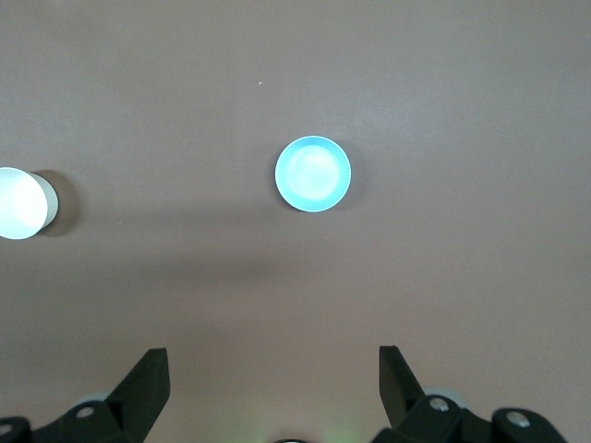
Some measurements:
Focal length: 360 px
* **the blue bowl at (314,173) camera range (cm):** 60.0
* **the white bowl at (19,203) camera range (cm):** 58.6
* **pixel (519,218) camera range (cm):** 60.7
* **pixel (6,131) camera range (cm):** 61.0
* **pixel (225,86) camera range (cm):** 58.5
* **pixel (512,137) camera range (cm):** 58.4
